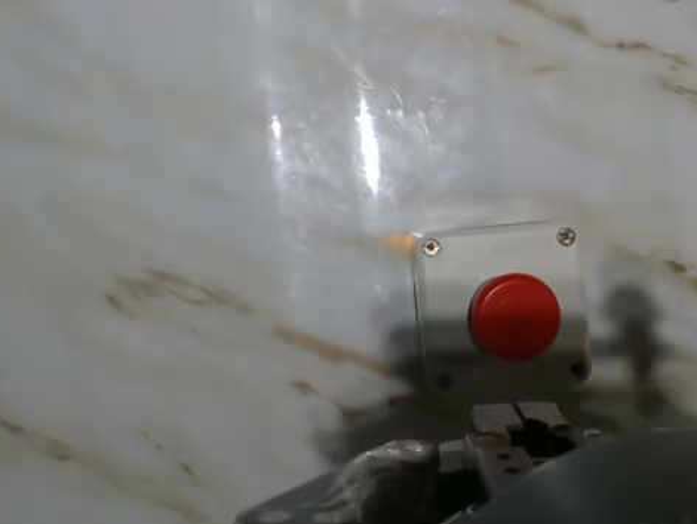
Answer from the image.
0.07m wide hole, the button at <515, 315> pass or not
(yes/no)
yes
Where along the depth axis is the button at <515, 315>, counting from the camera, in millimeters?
265
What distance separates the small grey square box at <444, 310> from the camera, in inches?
11.4
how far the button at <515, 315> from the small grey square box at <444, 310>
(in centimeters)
3.6
